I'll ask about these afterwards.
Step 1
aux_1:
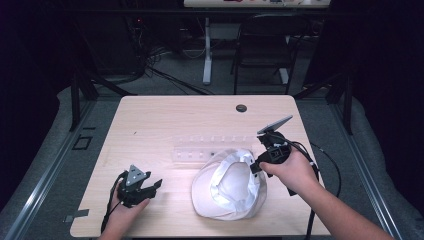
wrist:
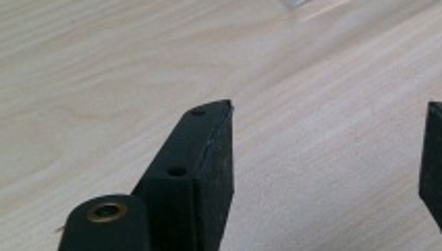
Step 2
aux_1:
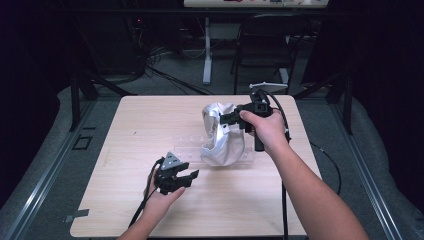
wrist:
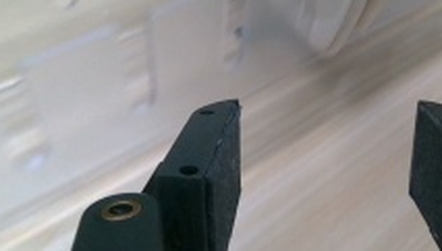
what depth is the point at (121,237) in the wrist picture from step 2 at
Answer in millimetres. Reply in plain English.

70mm, roughly.

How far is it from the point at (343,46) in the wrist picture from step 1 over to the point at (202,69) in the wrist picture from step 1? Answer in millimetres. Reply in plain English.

Looks like 57mm.

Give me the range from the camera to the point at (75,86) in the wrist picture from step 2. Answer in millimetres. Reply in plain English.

Somewhere near 145mm.

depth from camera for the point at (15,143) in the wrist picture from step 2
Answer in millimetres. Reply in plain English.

Its depth is about 149mm.

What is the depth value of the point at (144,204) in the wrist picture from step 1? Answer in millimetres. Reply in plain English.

About 77mm.

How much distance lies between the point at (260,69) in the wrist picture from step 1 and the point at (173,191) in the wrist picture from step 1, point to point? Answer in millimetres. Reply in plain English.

Straight line: 107mm.

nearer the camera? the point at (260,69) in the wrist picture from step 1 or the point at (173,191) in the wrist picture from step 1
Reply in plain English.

The point at (173,191) in the wrist picture from step 1, by the look of it.

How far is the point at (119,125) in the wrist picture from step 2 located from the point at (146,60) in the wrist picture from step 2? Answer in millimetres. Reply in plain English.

My estimate is 29mm.

